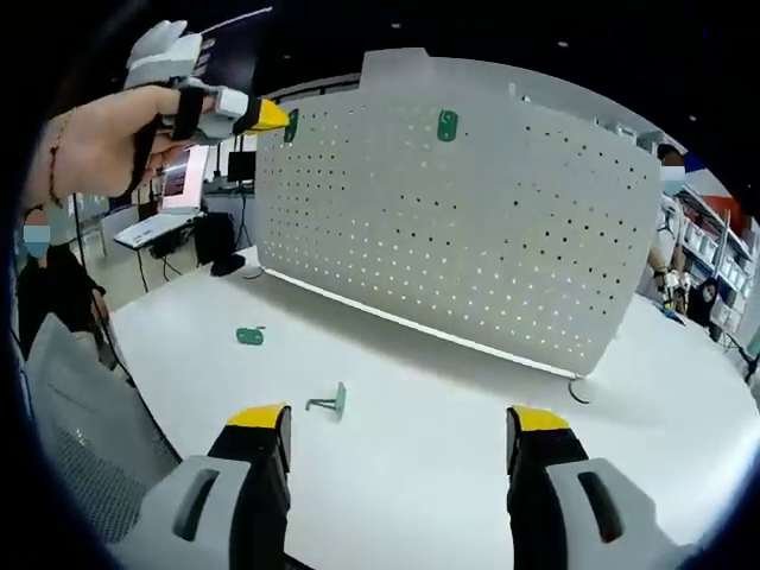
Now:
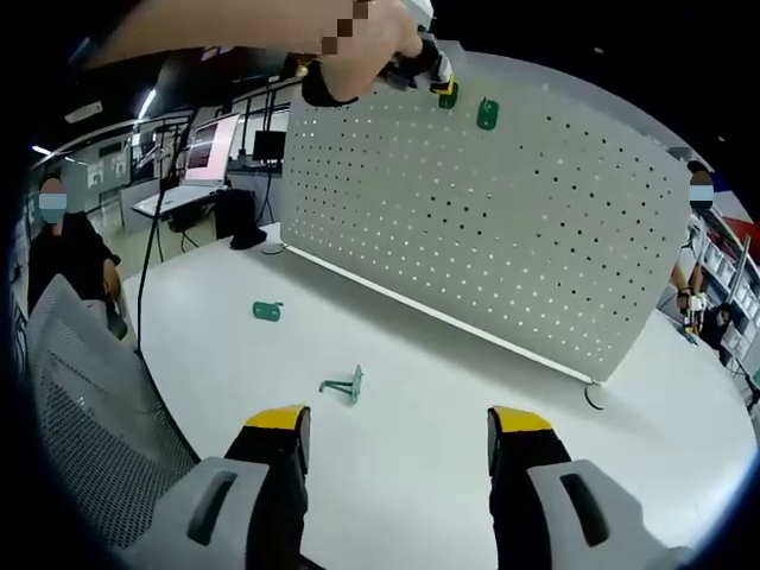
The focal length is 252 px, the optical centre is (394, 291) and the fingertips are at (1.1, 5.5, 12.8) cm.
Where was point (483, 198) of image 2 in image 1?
[449, 209]
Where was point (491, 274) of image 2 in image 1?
[463, 283]
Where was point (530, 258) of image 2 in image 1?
[500, 263]
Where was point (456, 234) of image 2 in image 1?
[426, 246]
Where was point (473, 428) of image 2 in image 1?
[459, 433]
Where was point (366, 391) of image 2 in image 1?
[350, 405]
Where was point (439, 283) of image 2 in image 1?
[414, 295]
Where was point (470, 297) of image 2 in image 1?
[445, 306]
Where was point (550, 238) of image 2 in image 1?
[518, 242]
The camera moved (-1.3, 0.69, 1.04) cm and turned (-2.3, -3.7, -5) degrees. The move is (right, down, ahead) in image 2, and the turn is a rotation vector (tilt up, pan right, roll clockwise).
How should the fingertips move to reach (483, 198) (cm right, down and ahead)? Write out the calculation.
In image 1: (449, 209)
Lens distortion: small
Without the rotation = (449, 209) rotated by (2.3, 3.7, 5) degrees = (475, 202)
Disparity in x = 475 - 483 = -8 px, too small to triangulate
Estimated depth ≈ 29.9 cm
Right of the camera ≈ 11.6 cm
Down from the camera ≈ -12.2 cm
Offset = (right, down, depth) - fingertips = (11.6, -12.2, 29.9) - (1.1, 5.5, 12.8) = (10.5, -17.7, 17.1) cm
Is that point where the fingertips would close? no
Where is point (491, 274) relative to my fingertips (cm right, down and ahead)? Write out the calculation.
In image 1: (463, 283)
Lens distortion: small
Without the rotation = (463, 283) rotated by (2.3, 3.7, 5) degrees = (482, 280)
Disparity in x = 482 - 491 = -9 px, too small to triangulate
Estimated depth ≈ 33.4 cm
Right of the camera ≈ 13.4 cm
Down from the camera ≈ -2.4 cm
Offset = (right, down, depth) - fingertips = (13.4, -2.4, 33.4) - (1.1, 5.5, 12.8) = (12.3, -7.9, 20.6) cm
Is that point where the fingertips would close? no
